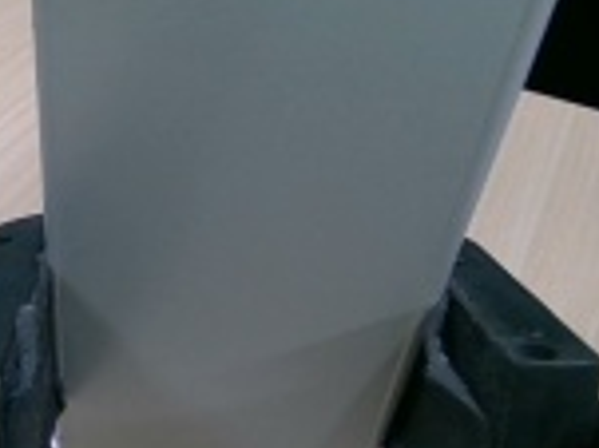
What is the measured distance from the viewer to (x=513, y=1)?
0.069 m

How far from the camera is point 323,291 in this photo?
8.4cm

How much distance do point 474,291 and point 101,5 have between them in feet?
0.154

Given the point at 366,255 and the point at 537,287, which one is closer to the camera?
the point at 366,255

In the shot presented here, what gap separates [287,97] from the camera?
0.239 feet

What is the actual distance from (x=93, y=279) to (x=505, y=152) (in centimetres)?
42.9

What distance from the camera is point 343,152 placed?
0.076 metres

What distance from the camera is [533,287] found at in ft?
1.330

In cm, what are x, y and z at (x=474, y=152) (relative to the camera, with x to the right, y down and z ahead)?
(1.4, -0.6, 7.7)

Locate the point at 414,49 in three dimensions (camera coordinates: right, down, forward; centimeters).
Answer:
(0.9, -1.4, 7.1)

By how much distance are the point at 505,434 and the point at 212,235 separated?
31mm

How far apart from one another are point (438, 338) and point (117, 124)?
39 mm

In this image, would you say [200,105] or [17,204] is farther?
[17,204]

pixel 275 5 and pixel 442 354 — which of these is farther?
pixel 442 354

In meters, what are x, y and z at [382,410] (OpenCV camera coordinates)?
(0.008, 0.020, 0.094)

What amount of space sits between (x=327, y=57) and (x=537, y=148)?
445mm

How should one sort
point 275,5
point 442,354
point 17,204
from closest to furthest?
1. point 275,5
2. point 442,354
3. point 17,204

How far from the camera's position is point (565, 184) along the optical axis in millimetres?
473

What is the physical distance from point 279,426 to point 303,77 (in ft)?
0.135

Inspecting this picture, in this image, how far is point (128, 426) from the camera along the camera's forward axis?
0.095 meters

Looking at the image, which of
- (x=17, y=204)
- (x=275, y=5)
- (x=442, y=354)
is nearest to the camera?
(x=275, y=5)

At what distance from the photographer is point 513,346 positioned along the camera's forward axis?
0.259 ft

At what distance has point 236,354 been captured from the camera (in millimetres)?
89
